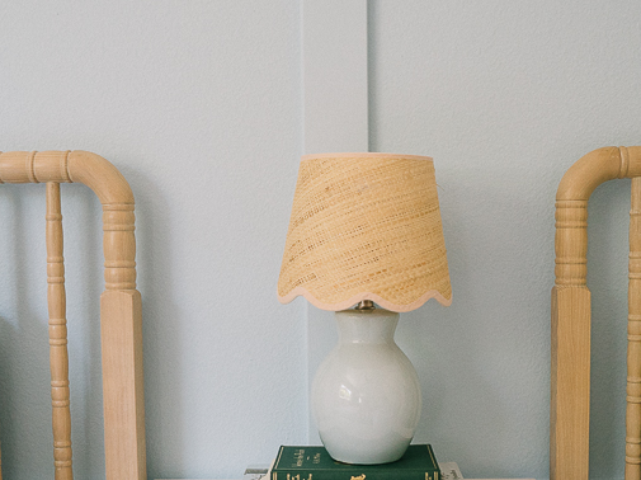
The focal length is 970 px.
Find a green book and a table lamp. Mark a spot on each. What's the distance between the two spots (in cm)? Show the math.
Green book: at (348, 474), depth ≈ 113.4 cm
Table lamp: at (364, 290), depth ≈ 106.4 cm
Offset in the image plane ≈ 21.3 cm
Depth offset = 113.4 - 106.4 = 7.0 cm
Distance = √(offset in the image plane² + depth offset²) = √(21.3² + 7.0²) = 22.4 cm
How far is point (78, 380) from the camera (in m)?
1.35
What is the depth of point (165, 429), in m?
1.35
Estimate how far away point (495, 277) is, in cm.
132.6
